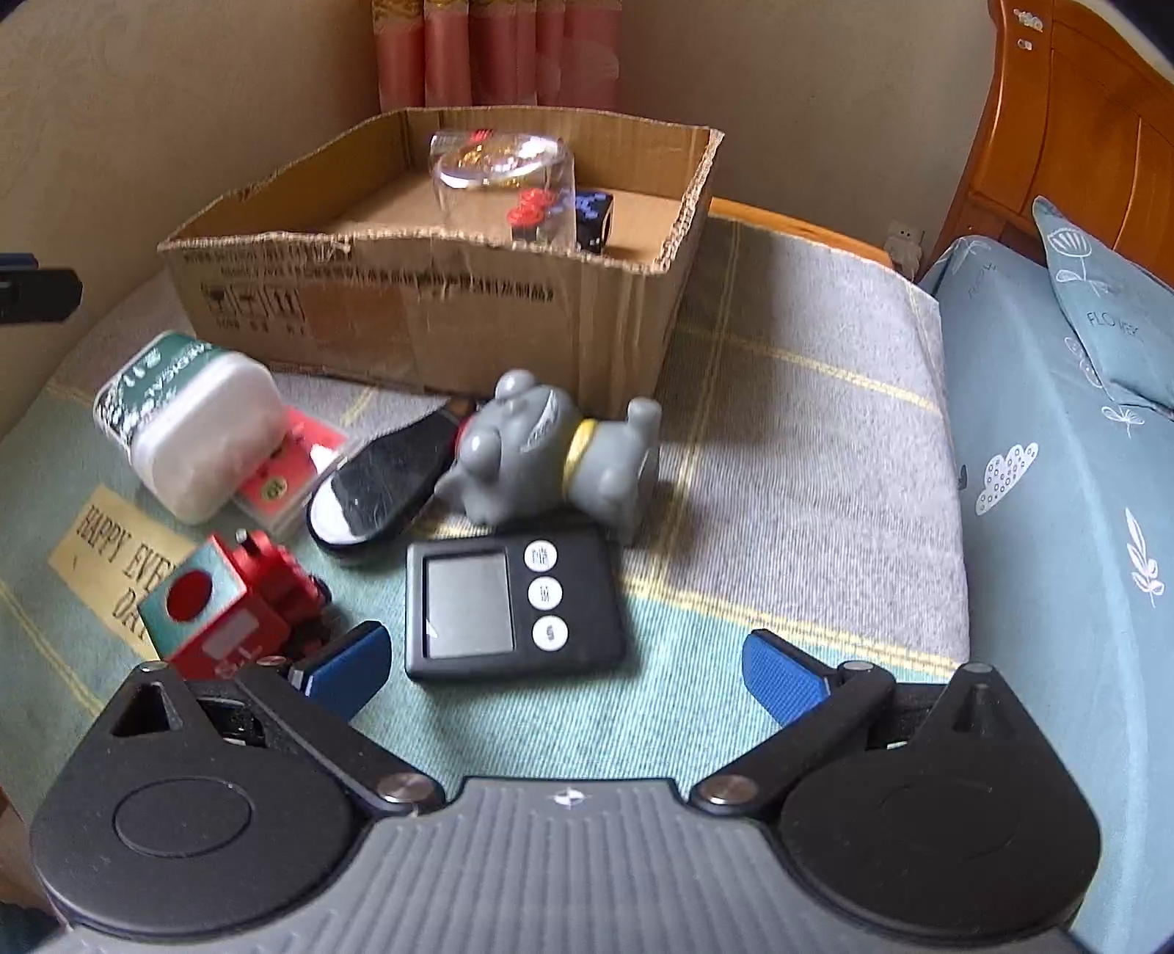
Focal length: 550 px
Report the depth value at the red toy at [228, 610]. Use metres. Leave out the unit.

0.125

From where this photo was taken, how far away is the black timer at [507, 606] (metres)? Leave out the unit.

0.171

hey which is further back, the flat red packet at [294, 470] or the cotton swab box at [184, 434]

flat red packet

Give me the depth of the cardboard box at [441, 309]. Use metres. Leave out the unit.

0.193

